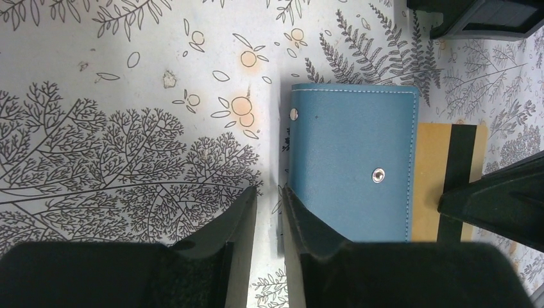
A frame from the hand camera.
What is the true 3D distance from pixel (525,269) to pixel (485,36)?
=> Roughly 361 mm
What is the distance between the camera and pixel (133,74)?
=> Roughly 116 mm
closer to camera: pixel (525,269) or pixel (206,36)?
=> Pixel (206,36)
